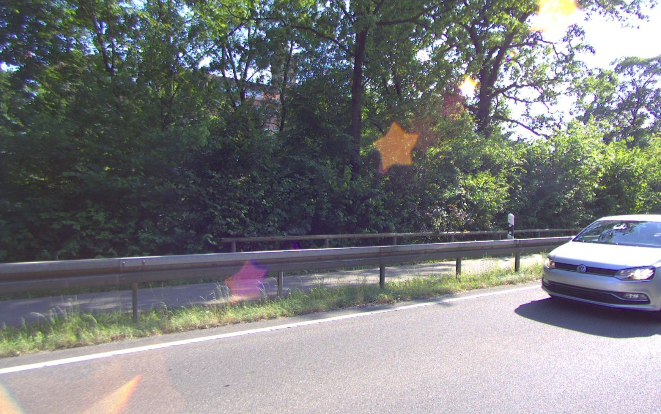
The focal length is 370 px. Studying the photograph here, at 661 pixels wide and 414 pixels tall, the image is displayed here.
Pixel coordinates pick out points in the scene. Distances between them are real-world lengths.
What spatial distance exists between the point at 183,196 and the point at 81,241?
2056mm

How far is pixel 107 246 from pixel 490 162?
48.0ft

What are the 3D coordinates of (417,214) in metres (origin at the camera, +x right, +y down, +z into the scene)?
(2.74, 0.24, 11.72)

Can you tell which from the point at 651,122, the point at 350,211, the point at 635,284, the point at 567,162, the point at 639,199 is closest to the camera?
the point at 635,284

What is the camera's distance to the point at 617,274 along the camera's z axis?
7.20 metres

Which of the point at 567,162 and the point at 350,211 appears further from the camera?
the point at 567,162

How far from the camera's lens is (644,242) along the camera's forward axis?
22.8 feet

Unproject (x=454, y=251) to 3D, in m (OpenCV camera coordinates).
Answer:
(2.53, 0.88, 7.56)

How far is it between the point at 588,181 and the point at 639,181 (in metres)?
4.41

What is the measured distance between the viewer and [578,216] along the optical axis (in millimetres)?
15318

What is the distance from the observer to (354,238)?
11072 millimetres

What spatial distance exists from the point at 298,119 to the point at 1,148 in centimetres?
775

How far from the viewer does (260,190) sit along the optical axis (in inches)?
362

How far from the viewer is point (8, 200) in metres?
7.26

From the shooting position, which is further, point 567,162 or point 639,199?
point 639,199

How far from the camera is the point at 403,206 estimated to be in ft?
40.7

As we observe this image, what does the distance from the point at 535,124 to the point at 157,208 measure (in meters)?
23.5

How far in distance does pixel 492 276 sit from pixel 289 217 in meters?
5.85

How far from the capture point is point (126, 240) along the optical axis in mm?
8134

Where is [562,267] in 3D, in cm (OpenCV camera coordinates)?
(565, 142, 896)

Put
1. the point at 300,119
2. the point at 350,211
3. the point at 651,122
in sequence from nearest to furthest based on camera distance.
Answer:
the point at 350,211, the point at 300,119, the point at 651,122

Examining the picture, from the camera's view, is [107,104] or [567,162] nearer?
[107,104]

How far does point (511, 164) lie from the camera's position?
15.3 m
